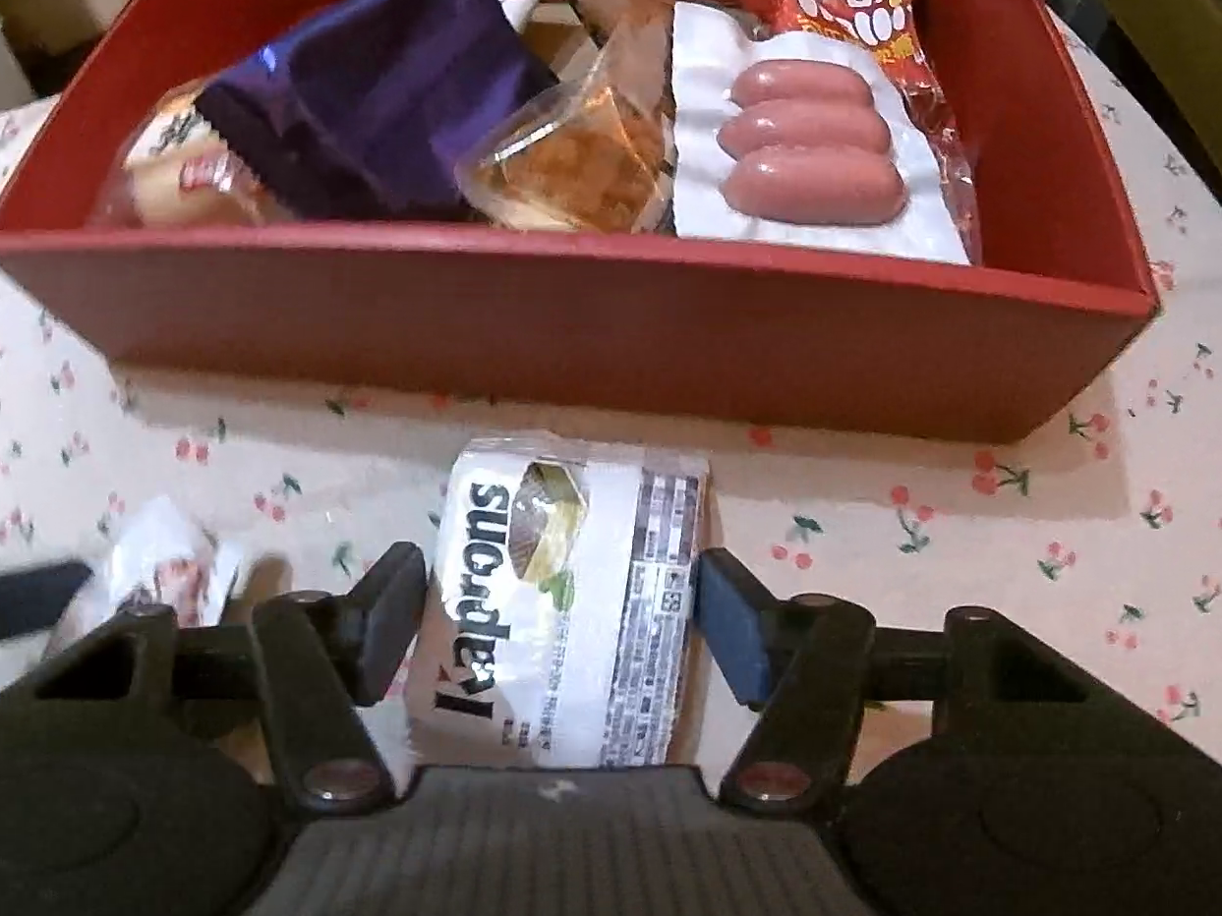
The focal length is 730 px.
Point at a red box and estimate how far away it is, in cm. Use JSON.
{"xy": [754, 333], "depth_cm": 14.1}
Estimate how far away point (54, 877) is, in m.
0.035
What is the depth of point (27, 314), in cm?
23.3
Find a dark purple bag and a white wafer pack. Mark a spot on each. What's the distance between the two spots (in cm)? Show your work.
Dark purple bag: at (355, 116), depth ≈ 16.5 cm
White wafer pack: at (552, 635), depth ≈ 13.2 cm
Difference across the image ≈ 12.2 cm
Depth difference = 16.5 - 13.2 = 3.3 cm
Distance = sqrt(difference across the image^2 + depth difference^2) = sqrt(12.2^2 + 3.3^2) = 12.6 cm
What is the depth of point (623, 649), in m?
0.130
